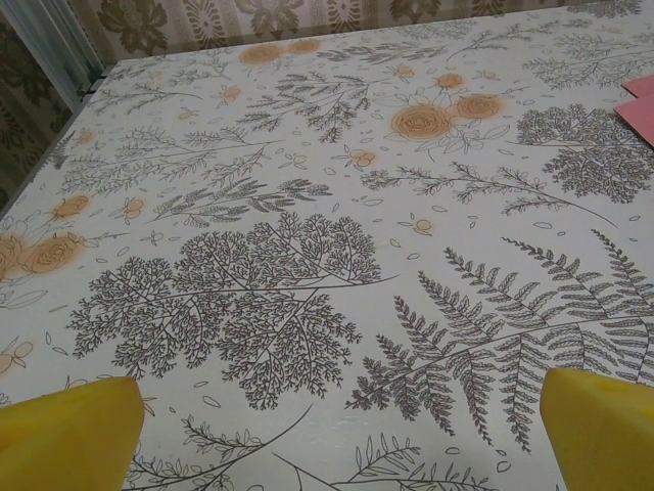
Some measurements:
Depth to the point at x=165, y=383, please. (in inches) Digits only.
6.7
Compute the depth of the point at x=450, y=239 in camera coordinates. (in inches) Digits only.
7.9
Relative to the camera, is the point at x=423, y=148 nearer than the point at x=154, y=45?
yep
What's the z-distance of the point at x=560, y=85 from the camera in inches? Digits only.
10.9
